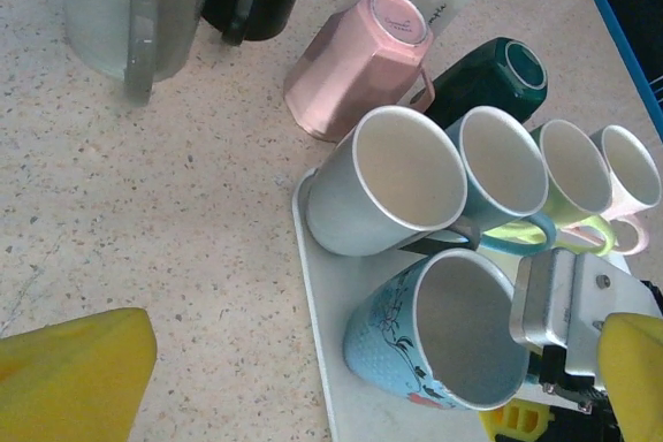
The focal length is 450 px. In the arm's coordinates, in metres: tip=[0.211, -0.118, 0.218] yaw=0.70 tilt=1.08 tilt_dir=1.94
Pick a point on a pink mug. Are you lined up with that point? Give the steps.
Pink mug: pixel (357, 68)
Going straight down, the gripper lands at: (184, 385)
Error right in the image ≈ 0.057 m
Error up in the image ≈ 0.194 m
Image right, in the arm's axes = (cos(yaw), sin(yaw)) = (cos(0.70), sin(0.70)) = (0.765, 0.644)
Image up, in the arm's axes = (-sin(yaw), cos(yaw)) = (-0.644, 0.765)
Move = error right × image right + error up × image up = 0.057 × (0.765, 0.644) + 0.194 × (-0.644, 0.765) = (-0.081, 0.185) m
Target = tip + move = (0.211, -0.118) + (-0.081, 0.185) = (0.130, 0.067) m
Length of the move = √((-0.081)² + 0.185²) = 0.202 m
Lined up (within 0.02 m)? 0.202 ≥ 0.02, so no
